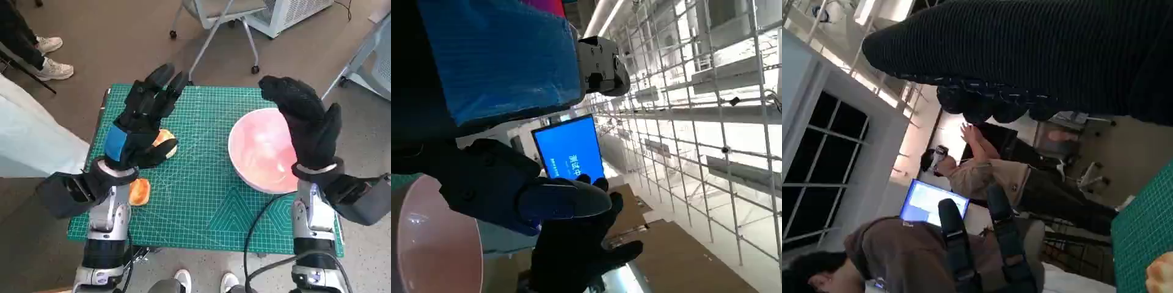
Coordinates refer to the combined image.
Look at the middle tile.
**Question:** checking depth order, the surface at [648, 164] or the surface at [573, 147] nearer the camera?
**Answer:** The surface at [573, 147]

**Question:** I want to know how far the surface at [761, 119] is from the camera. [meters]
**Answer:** 2.1 metres

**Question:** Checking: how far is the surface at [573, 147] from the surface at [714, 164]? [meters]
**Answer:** 2.4 metres

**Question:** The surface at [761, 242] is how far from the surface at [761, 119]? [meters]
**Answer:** 1.4 metres

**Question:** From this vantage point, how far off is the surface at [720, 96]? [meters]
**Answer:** 2.7 metres

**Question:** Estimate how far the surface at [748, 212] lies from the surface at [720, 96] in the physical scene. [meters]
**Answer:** 1.4 metres

